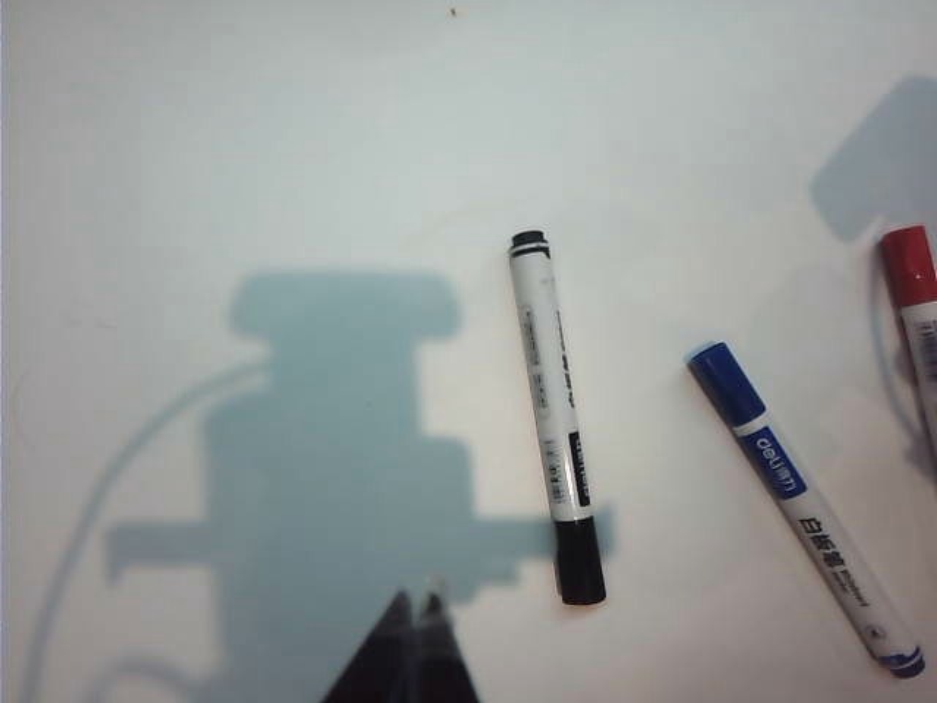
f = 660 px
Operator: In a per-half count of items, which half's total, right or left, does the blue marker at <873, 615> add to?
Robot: right
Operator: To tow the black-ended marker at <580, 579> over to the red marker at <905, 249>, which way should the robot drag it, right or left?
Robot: right
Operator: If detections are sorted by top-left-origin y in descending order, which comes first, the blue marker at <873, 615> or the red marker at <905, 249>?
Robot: the blue marker
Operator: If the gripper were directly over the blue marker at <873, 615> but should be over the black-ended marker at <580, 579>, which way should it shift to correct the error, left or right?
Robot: left
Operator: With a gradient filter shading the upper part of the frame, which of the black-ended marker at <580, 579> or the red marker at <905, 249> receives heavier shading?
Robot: the red marker
